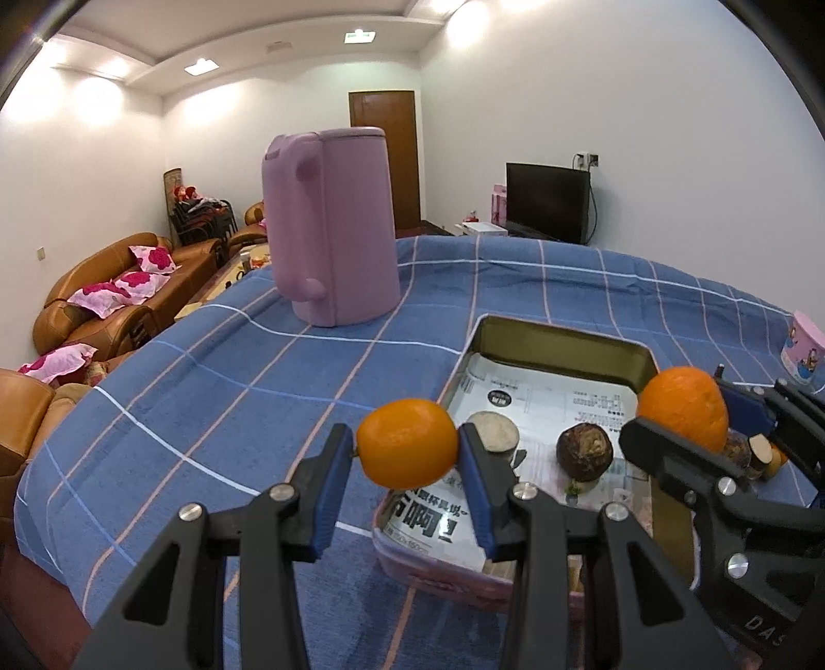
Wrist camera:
Input: To bring the dark wrinkled fruit at column 582, row 447 to the small orange at column 408, row 440, should the robot move it toward the left or the right side of the image?
Output: left
Input: Would the robot find the small orange at column 408, row 440 narrow enough for its fingers, which open to 2.2 centimetres?
Output: No.
Input: In this wrist-camera shot, is the small orange at column 408, row 440 to the right or the left of the blue checked cloth at column 210, row 415?
Output: right
Input: Would a robot that picked up the small orange at column 408, row 440 and carried it to the blue checked cloth at column 210, row 415 need to move it farther from the camera or closer to the camera?
Output: farther
